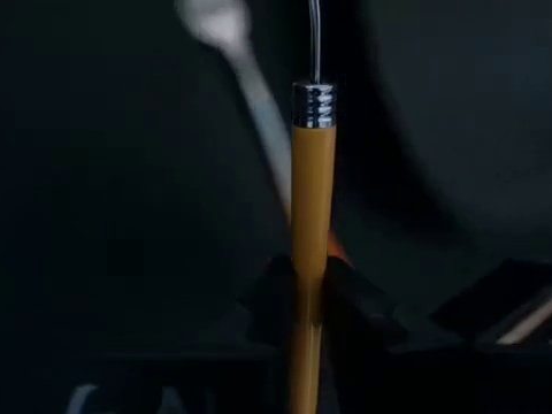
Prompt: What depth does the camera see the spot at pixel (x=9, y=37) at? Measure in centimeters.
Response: Roughly 11.8 cm.

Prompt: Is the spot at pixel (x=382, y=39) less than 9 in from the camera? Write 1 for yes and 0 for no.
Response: 1

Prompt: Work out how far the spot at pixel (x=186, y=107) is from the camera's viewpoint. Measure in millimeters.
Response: I'd estimate 145 mm.

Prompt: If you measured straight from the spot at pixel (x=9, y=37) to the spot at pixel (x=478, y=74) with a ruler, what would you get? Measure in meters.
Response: I'd say 0.220 m.

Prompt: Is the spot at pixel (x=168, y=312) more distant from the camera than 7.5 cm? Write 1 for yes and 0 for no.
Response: 1

